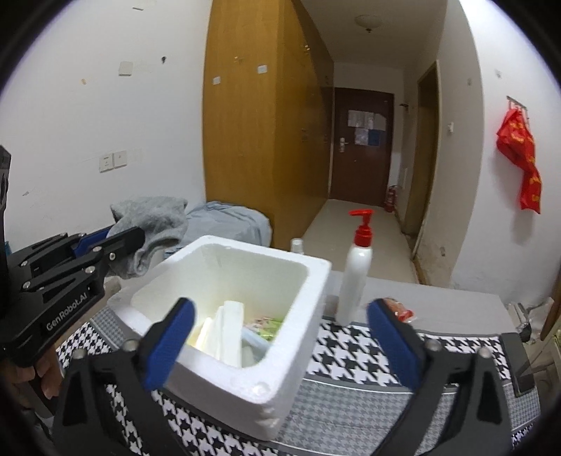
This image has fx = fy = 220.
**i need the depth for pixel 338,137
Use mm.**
3294 mm

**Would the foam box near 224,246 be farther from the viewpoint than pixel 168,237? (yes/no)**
yes

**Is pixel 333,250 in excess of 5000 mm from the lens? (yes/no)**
no

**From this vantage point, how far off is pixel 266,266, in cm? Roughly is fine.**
25 cm

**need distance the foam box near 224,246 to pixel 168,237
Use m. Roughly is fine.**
0.12 m

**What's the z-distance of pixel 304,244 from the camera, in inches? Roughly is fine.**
88 in

